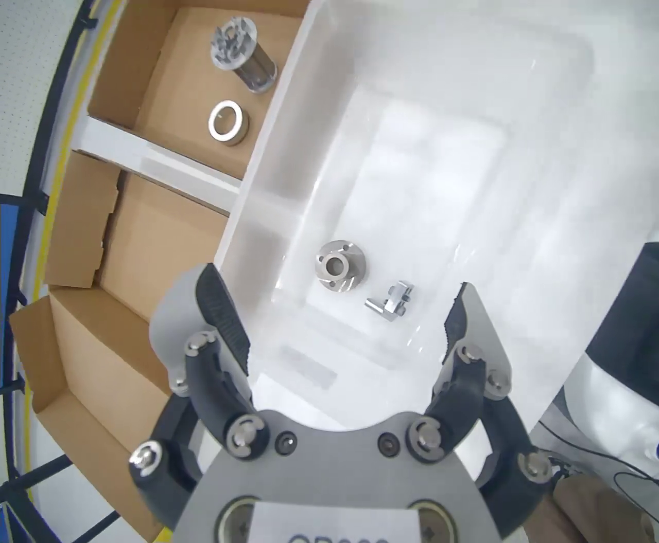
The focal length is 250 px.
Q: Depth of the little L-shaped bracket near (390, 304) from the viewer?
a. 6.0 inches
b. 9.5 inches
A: b
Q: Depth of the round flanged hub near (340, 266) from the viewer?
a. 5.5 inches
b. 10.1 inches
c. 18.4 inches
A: b
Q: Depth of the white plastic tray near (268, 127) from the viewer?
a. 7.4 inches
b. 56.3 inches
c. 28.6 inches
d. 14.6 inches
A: a
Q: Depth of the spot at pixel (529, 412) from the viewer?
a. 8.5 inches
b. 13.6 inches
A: a
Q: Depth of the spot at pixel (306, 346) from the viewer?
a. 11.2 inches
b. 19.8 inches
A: a
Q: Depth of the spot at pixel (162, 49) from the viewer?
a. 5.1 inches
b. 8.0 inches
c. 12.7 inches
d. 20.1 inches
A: c
